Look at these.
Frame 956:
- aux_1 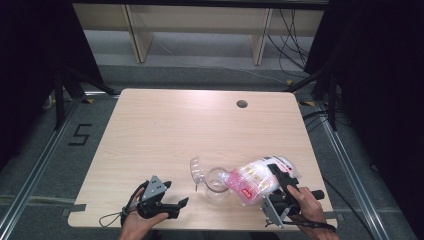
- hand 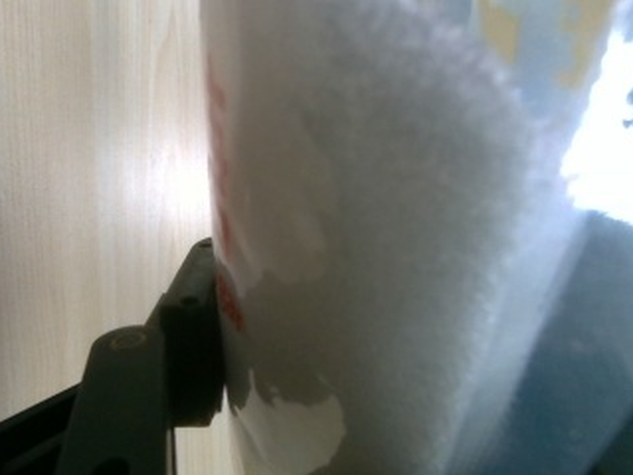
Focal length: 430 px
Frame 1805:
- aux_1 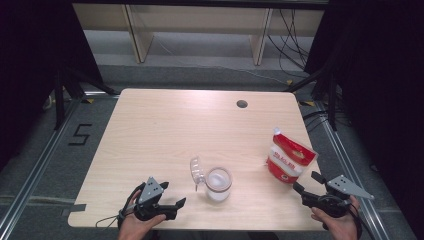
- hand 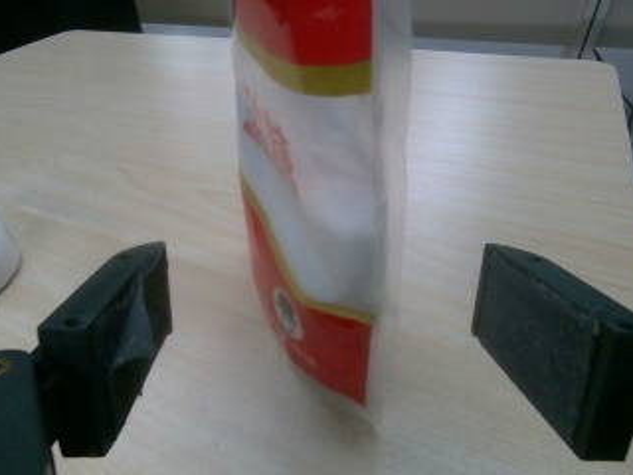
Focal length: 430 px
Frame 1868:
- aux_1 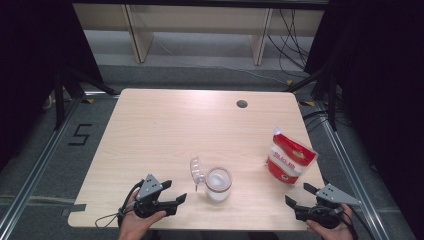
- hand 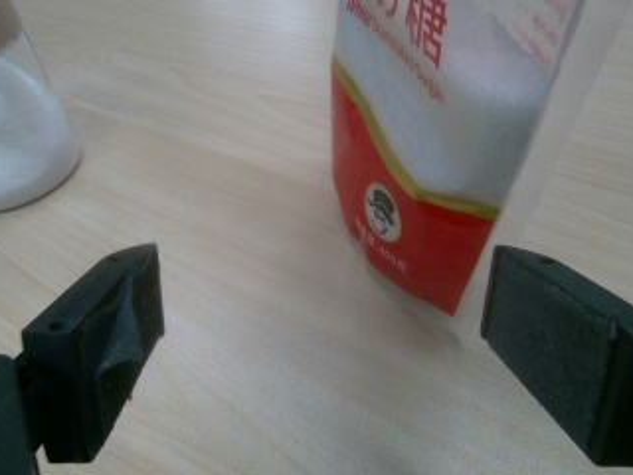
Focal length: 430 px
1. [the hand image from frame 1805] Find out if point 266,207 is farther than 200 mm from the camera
Nope
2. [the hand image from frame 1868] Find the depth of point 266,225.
Estimated at 212 mm.
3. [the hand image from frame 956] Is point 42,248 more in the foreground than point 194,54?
Yep
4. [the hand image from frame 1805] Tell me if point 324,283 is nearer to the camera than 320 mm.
Yep
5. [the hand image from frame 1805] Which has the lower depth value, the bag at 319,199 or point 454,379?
The bag at 319,199 is nearer.
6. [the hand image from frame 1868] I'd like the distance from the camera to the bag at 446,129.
That's 118 mm.
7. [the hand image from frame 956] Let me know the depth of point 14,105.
151 mm, roughly.
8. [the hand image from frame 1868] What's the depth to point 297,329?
Approximately 172 mm.
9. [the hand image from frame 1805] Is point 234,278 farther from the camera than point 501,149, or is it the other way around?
Point 501,149 is farther.
